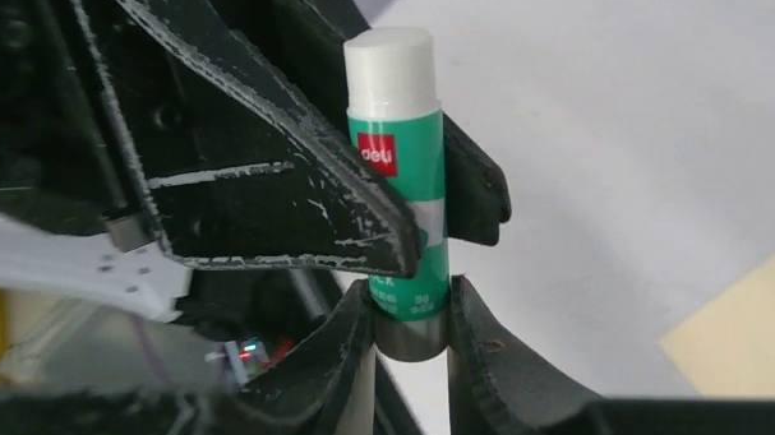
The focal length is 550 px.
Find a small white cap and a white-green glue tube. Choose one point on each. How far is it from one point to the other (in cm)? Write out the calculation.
Small white cap: pixel (390, 52), depth: about 10.7 cm
White-green glue tube: pixel (393, 105), depth: about 11.0 cm
Offset across the image: about 0.9 cm
Depth offset = 11.0 - 10.7 = 0.3 cm
Total distance = sqrt(offset across the image^2 + depth offset^2) = sqrt(0.9^2 + 0.3^2) = 0.9 cm
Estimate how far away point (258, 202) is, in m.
0.14
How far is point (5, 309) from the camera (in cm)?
254.2
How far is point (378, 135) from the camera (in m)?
0.11
